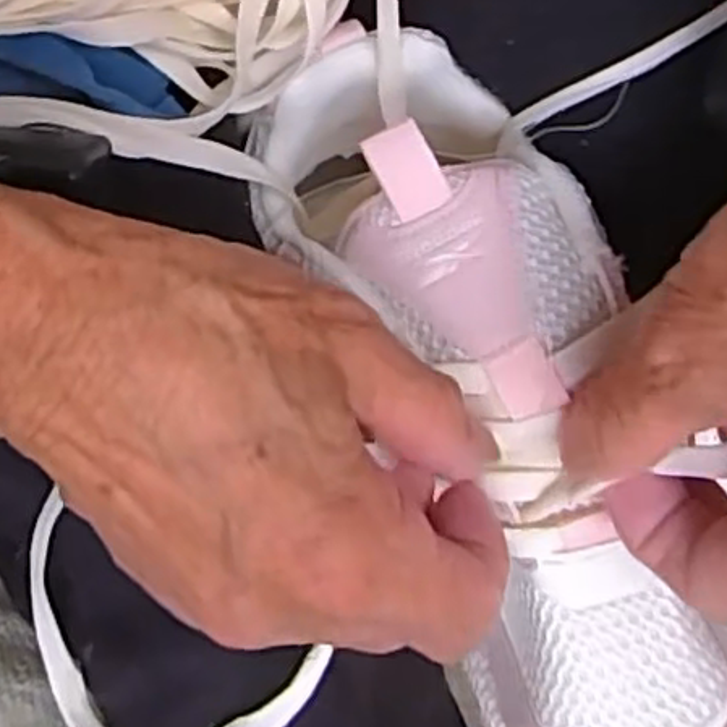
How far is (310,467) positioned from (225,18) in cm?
14.6

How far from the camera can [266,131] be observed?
298 millimetres

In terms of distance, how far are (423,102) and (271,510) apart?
0.524 ft

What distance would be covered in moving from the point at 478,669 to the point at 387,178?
0.140 meters

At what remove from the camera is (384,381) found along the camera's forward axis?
0.717 feet

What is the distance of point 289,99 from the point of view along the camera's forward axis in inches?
11.33

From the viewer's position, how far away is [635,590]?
0.268m

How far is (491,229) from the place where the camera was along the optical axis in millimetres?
258

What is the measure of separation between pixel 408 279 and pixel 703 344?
84mm

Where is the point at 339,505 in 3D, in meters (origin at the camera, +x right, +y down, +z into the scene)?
(-0.005, 0.025, 0.196)

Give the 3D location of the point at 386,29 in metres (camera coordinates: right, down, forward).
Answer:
(0.007, -0.097, 0.286)

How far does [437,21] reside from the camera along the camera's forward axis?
29.1 centimetres

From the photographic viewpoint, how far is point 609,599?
0.269 m

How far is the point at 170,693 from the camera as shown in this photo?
11.19 inches

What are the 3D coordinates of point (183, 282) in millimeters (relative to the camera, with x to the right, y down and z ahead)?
(-34, -16, 192)

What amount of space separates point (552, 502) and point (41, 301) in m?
0.138

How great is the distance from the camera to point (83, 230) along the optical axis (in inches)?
7.39

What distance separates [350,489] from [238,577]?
2.7 cm
